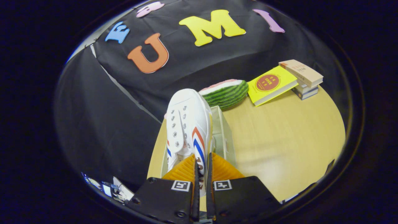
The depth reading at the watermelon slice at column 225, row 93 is 438 mm.
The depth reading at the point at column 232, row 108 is 524 mm.
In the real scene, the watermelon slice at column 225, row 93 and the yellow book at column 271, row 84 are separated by 250 mm, point to point.
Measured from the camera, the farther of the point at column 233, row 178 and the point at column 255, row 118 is the point at column 255, row 118.
